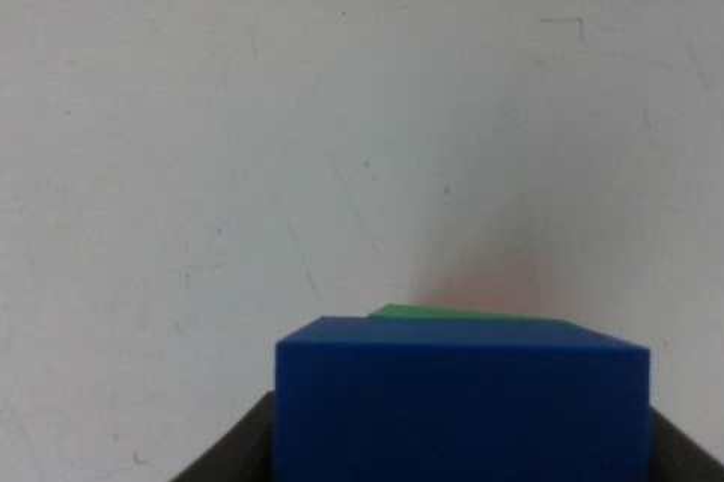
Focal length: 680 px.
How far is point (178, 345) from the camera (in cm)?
23.5
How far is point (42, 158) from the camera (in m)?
0.240
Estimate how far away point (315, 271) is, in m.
0.237
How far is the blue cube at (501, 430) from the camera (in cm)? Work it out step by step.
True size ~ 5.3 cm
Endpoints: (274, 430), (649, 430)
Size in pixels = 649 - 274 = 375 px
Depth = focal length * true size / size in pixels = 680 * 5.3 / 375 = 9.6 cm
